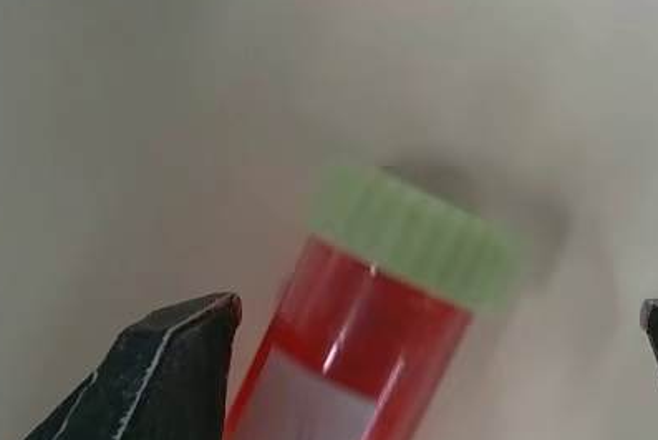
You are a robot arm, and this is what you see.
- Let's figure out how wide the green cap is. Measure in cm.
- Around 1.4 cm.
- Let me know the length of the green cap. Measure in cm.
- Around 3.6 cm.
